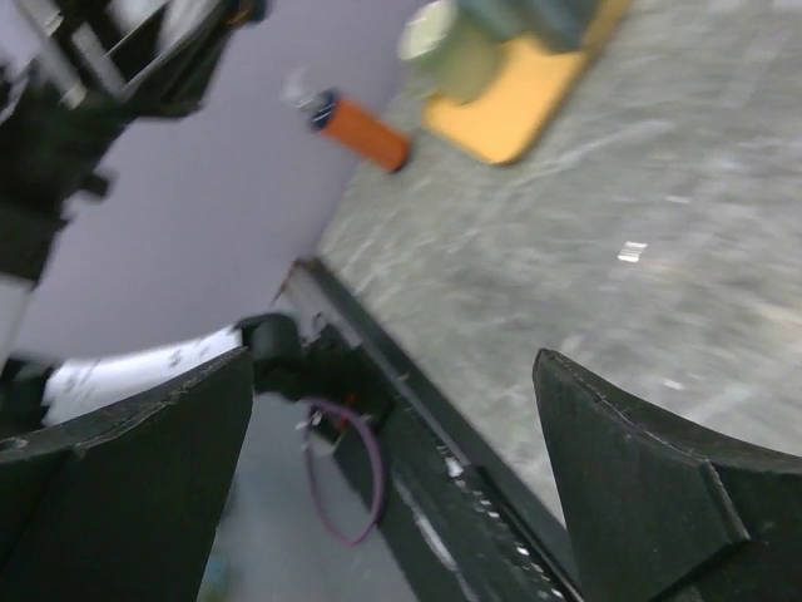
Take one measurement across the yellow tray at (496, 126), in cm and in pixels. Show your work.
Real size ≈ 20.9 cm
Edge pixels: (452, 143), (615, 26)
Size in the image = √((615 − 452)² + (143 − 26)²) = 201 px
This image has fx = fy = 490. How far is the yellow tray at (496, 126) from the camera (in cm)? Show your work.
Distance = focal length × real size / size in the image = 490 × 20.9 / 201 = 51.0 cm
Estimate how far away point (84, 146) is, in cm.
31.5
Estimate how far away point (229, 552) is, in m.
0.727
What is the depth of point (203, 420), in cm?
11.4
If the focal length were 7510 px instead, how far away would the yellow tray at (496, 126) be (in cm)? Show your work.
Distance = focal length × real size / size in the image = 7510 × 20.9 / 201 = 780.9 cm
